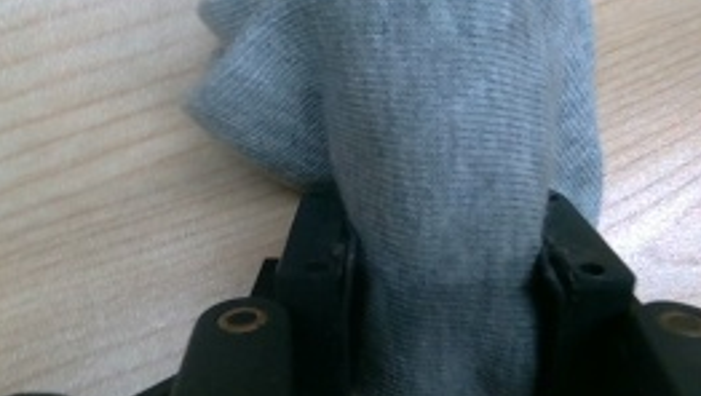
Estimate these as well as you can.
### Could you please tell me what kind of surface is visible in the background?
A light wood-grain surface

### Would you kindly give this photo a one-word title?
Fabric

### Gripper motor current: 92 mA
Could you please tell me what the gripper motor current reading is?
The gripper motor current is 92 mA.

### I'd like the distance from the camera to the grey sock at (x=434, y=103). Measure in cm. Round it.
8 centimetres

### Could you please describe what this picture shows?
A piece of soft grey-blue knitted fabric lies between the black jaws of a gripper, above a pale wood-grain surface.

